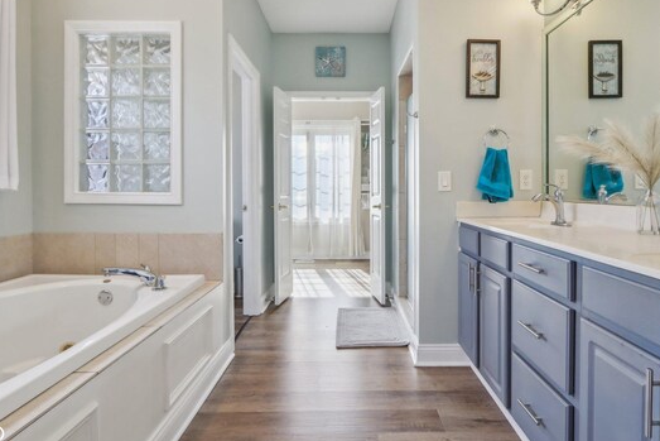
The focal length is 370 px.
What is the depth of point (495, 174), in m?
2.127
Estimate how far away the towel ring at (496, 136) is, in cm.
221.1
